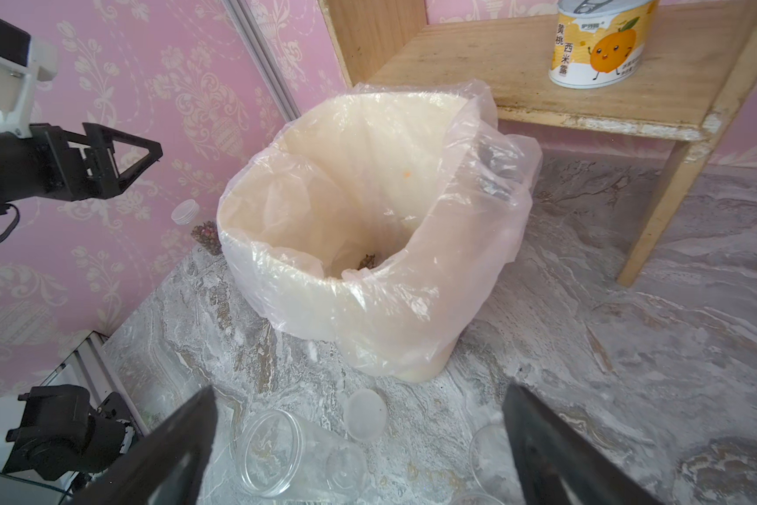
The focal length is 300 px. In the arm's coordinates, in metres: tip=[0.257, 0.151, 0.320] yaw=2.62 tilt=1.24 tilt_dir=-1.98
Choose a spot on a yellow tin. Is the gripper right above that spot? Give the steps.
Yellow tin: at (607, 9)
Where the gripper would land: (449, 496)
Gap right in the image ≈ 0.211 m
Gap up in the image ≈ 0.273 m
Image right, in the arm's axes = (cos(yaw), sin(yaw)) = (cos(2.62), sin(2.62)) = (-0.867, 0.498)
Image up, in the arm's axes = (-sin(yaw), cos(yaw)) = (-0.498, -0.867)
Move = gap right × image right + gap up × image up = 0.211 × (-0.867, 0.498) + 0.273 × (-0.498, -0.867) = (-0.319, -0.132) m
New position = tip + move = (0.257, 0.151) + (-0.319, -0.132) = (-0.062, 0.019) m
Length of the move = √((-0.319)² + (-0.132)²) = 0.345 m
Lined up (within 0.02 m)? 0.345 ≥ 0.02, so no
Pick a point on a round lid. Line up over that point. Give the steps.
Round lid: at (364, 416)
Where the gripper would land: (449, 496)
Gap right in the image ≈ -0.091 m
Gap up in the image ≈ 0.077 m
Image right, in the arm's axes = (cos(yaw), sin(yaw)) = (cos(2.62), sin(2.62)) = (-0.867, 0.498)
Image up, in the arm's axes = (-sin(yaw), cos(yaw)) = (-0.498, -0.867)
Move = gap right × image right + gap up × image up = -0.091 × (-0.867, 0.498) + 0.077 × (-0.498, -0.867) = (0.041, -0.112) m
New position = tip + move = (0.257, 0.151) + (0.041, -0.112) = (0.298, 0.039) m
Length of the move = √(0.041² + (-0.112)²) = 0.119 m
Already lined up (within 0.02 m)? 0.119 ≥ 0.02, so no
